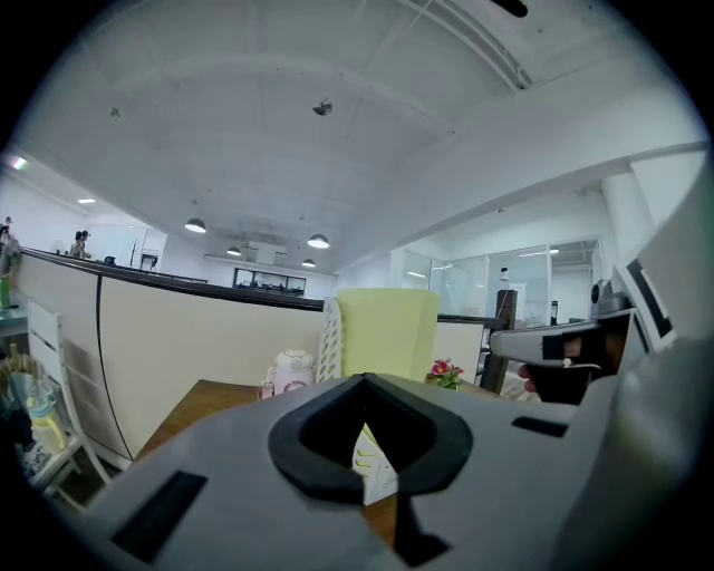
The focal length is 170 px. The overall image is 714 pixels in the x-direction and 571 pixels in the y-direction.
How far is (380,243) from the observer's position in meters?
3.327

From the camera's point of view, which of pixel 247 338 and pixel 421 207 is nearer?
pixel 247 338

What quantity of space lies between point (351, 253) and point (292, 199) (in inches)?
86.60

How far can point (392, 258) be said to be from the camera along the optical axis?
3.601m

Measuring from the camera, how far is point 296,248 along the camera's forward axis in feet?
20.371

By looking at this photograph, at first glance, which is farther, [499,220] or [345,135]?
[499,220]

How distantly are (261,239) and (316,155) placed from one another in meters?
4.394

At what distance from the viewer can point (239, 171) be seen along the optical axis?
2.712 metres

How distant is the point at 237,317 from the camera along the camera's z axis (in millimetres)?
422

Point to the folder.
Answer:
[385, 328]

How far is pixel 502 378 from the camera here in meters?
1.138

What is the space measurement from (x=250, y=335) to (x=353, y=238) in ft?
15.776

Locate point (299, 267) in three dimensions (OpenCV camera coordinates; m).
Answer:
(-2.316, -0.818, 6.329)

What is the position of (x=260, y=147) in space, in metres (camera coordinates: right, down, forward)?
(-1.745, -2.496, 2.215)

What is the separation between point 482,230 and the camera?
3068 mm

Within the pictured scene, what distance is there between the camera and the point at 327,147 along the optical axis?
230.4 centimetres

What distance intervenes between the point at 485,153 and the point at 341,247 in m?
5.026

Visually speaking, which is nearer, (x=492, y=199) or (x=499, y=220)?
(x=492, y=199)
